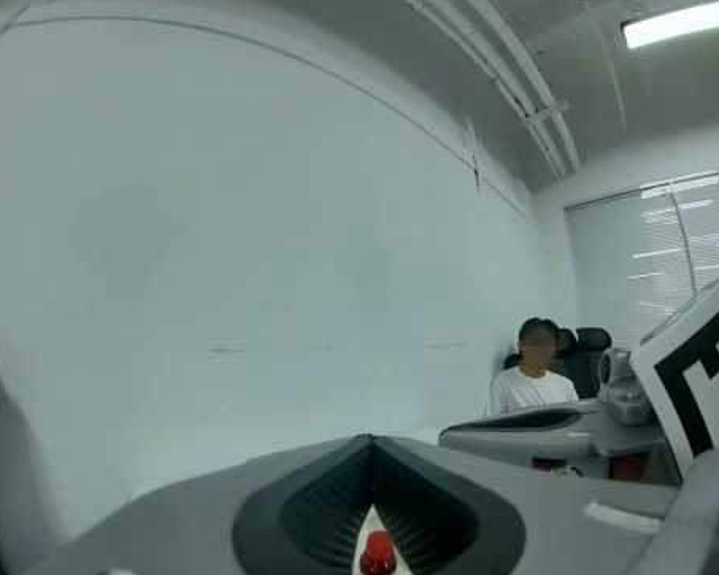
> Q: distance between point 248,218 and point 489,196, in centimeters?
They're about 155.3 centimeters apart.
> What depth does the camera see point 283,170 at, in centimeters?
Estimated at 68.3 centimeters.
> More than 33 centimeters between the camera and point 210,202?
yes
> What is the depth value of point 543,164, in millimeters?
I'd say 2224 millimeters.
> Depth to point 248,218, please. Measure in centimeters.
Point 248,218 sits about 60.2 centimeters away.
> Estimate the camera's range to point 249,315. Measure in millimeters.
I'd estimate 562 millimeters.
